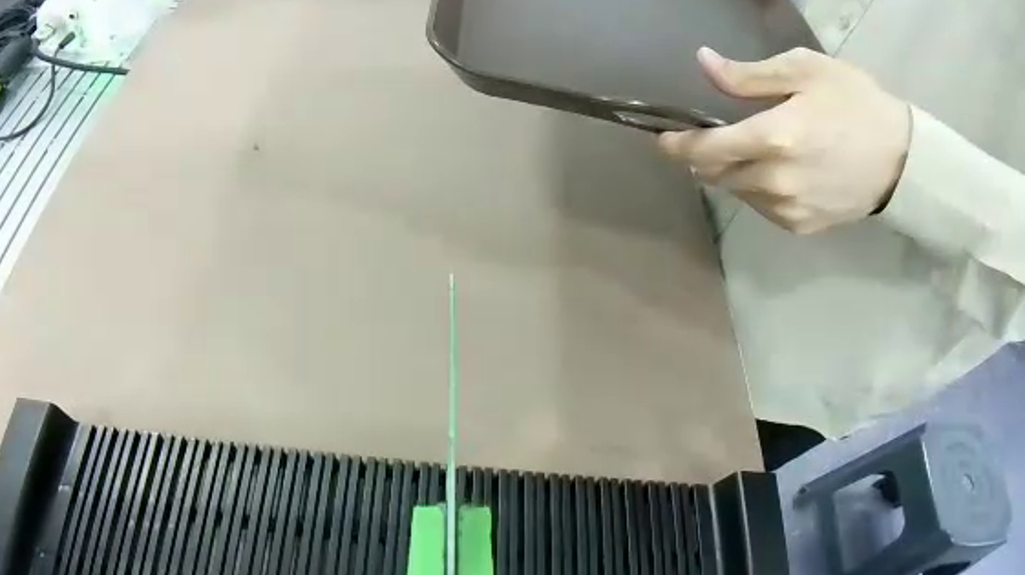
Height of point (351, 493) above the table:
2cm
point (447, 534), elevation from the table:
25cm
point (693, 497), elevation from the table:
2cm
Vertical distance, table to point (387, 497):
2cm
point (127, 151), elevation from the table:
0cm
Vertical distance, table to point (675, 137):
19cm
